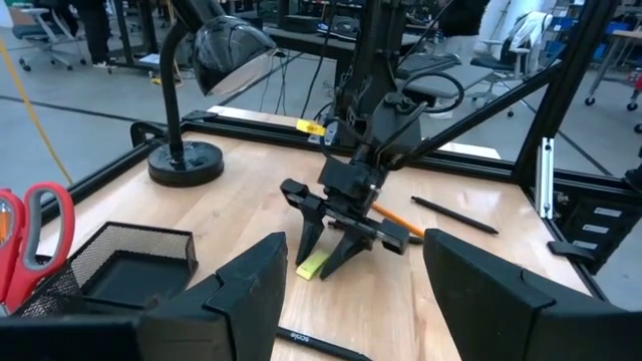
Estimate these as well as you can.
> Where would you grab the red handle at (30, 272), its left or right side, to pull it in toward the middle of the image?
Right
> If I nudge the red handle horizontally to decrease its separation from the gripper, does it move left or right?
Right
